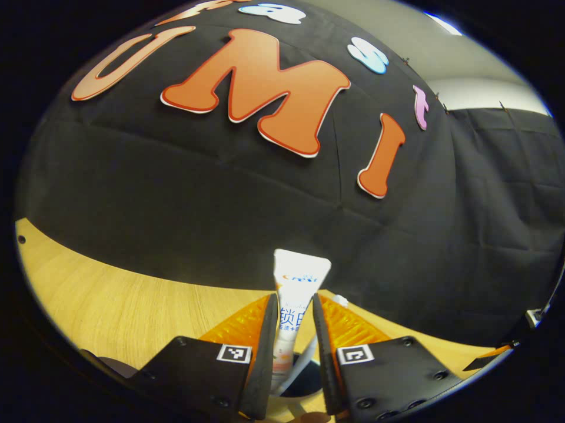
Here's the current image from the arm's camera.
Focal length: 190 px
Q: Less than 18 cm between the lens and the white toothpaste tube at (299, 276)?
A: Yes
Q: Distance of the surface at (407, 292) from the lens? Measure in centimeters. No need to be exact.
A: Roughly 53 cm from the viewpoint.
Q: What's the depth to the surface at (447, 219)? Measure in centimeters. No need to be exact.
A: The surface at (447, 219) sits about 51 cm away.
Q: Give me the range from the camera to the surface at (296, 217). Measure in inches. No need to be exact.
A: The surface at (296, 217) sits about 18 in away.
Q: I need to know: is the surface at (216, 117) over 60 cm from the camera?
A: No
